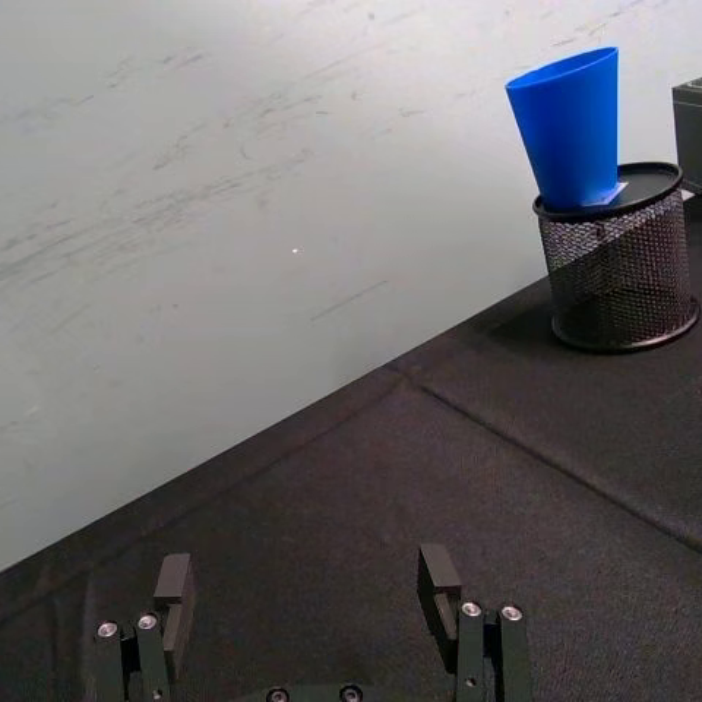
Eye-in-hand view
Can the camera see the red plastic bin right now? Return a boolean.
false
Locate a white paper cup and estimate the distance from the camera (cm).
This photo doesn't show any white paper cup.
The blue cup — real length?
9.5 cm
